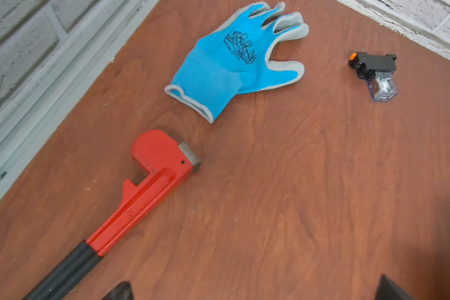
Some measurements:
How far do I need to slide sideways to line up with the pipe wrench at (157, 165)? Left 9.6 cm
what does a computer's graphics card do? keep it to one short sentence it does the calculations needed to draw images and video on the screen.
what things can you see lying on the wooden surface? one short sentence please there's a blue and grey glove, a red wrench with a black handle, and a small black gun-shaped object with a clear grip.
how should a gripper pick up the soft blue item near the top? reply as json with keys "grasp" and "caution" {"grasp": "pinch a fold of the fabric near the cuff and lift", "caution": "it's floppy, so the fingers will droop and could drag"}
The pipe wrench at (157, 165) is how far from the camera? 23.8 cm
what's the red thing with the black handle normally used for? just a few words gripping and turning pipes
